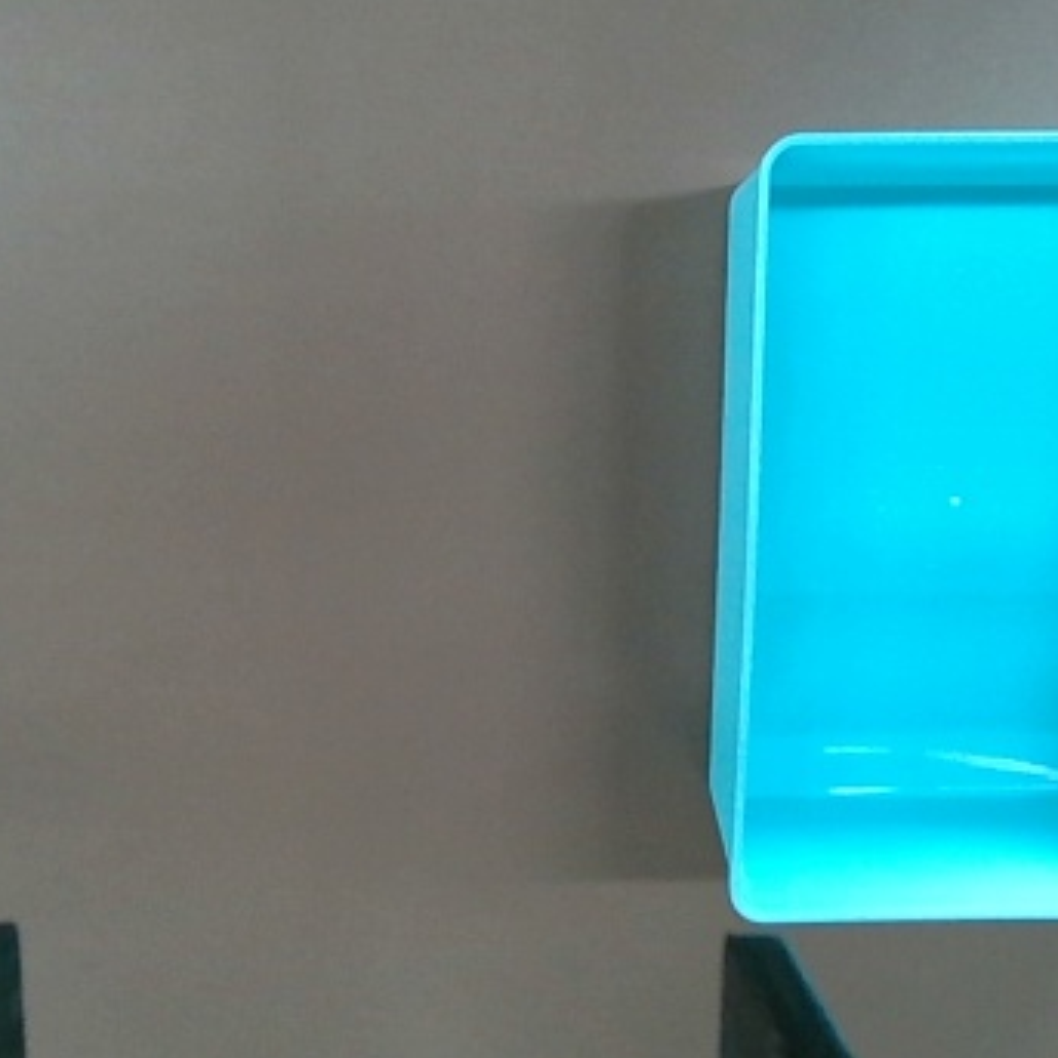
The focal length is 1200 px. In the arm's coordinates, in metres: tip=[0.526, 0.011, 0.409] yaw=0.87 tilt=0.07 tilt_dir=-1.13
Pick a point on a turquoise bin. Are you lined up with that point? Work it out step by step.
Turquoise bin: at (741, 519)
Going straight down, the gripper lands at: (452, 493)
Gap right in the image ≈ 0.121 m
Gap up in the image ≈ 0.000 m
Image right, in the arm's axes = (cos(yaw), sin(yaw)) = (cos(0.87), sin(0.87)) = (0.645, 0.764)
Image up, in the arm's axes = (-sin(yaw), cos(yaw)) = (-0.764, 0.645)
Move = gap right × image right + gap up × image up = 0.121 × (0.645, 0.764) + 0.000 × (-0.764, 0.645) = (0.078, 0.092) m
Target = tip + move = (0.526, 0.011) + (0.078, 0.092) = (0.604, 0.103) m
Distance to move = √(0.078² + 0.092²) = 0.121 m
Lined up (within 0.02 m)? 0.121 ≥ 0.02, so no
